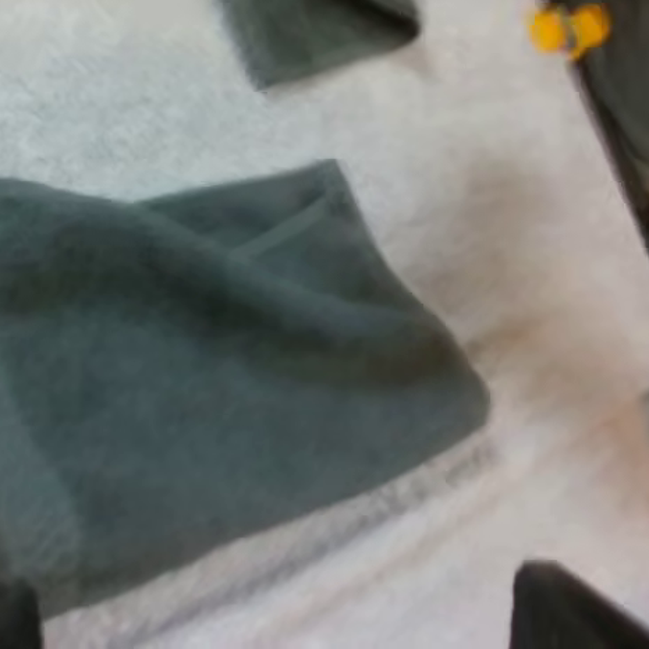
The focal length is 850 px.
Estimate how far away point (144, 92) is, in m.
0.39
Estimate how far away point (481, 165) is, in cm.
53.9
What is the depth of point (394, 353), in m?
0.41
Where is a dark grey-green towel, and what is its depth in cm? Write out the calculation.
Pixel: (53, 390)
Edge pixels: (125, 205), (134, 585)
Span in the image = √((134 - 125)² + (585 - 205)²) = 380 px
True span ≈ 14.8 cm
Depth = focal length · true span / span in the image = 850 · 14.8 / 380 = 33.1 cm
